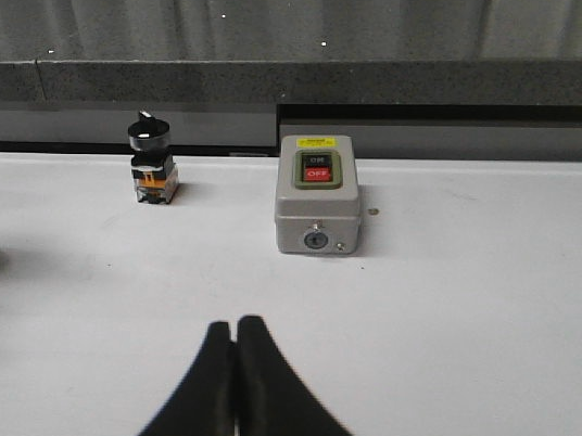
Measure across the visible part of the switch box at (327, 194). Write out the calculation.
Real size: about 5.6 cm
Edges: (276, 194), (358, 194)
Size in the image = 358 - 276 = 82 px
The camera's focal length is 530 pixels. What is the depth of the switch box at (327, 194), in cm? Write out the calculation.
Distance = focal length * real size / size in the image = 530 * 5.6 / 82 = 36.2 cm
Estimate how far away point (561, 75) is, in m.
0.43
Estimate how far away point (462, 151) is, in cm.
49.5
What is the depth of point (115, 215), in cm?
45.1
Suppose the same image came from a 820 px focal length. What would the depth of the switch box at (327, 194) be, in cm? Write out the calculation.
Distance = focal length * real size / size in the image = 820 * 5.6 / 82 = 56.0 cm
